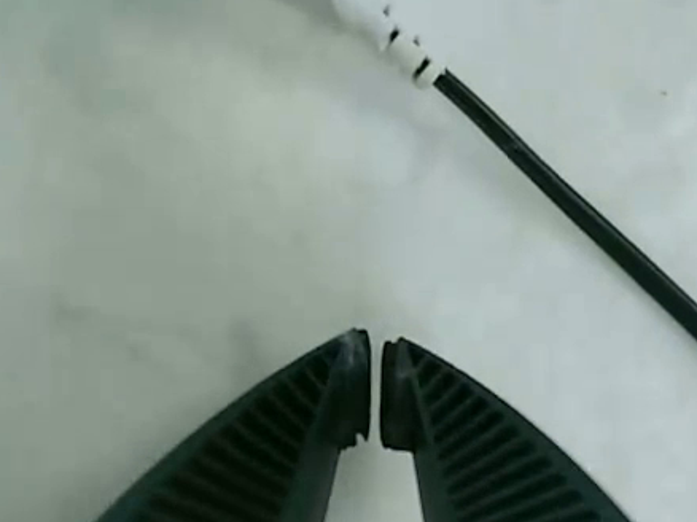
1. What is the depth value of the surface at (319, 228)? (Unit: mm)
Its depth is about 157 millimetres.
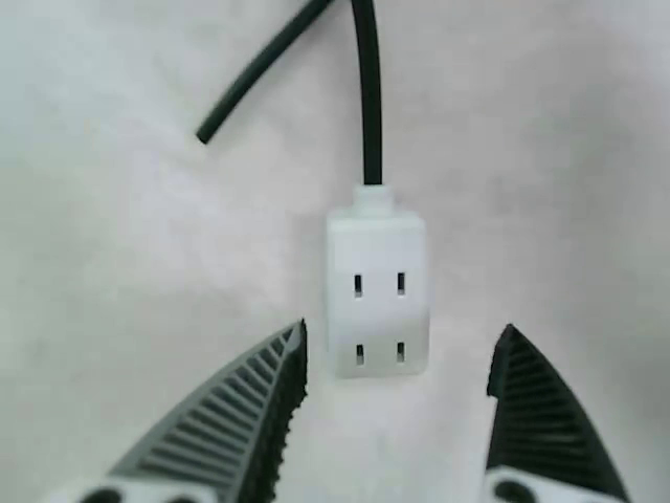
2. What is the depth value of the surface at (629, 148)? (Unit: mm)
Its depth is about 142 millimetres.
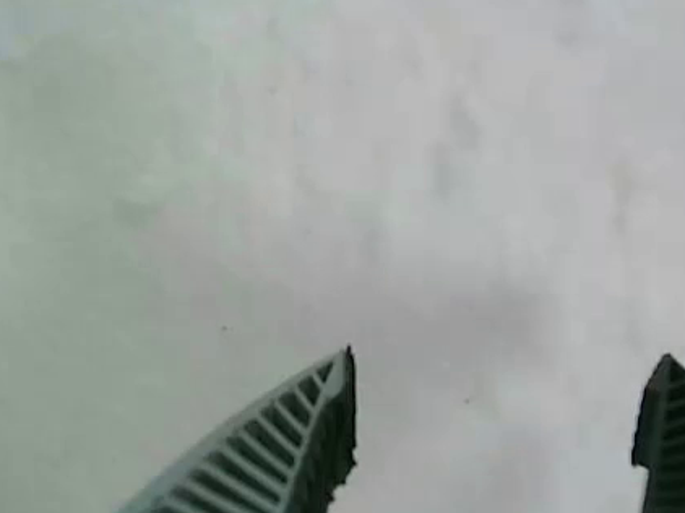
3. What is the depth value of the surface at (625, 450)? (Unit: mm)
Its depth is about 145 millimetres.
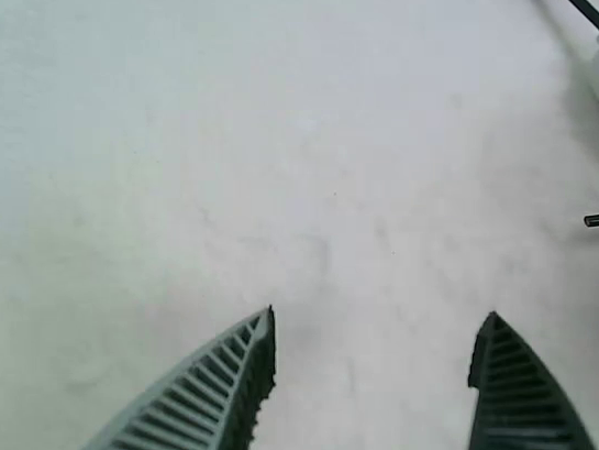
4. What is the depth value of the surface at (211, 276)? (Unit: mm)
Its depth is about 208 millimetres.
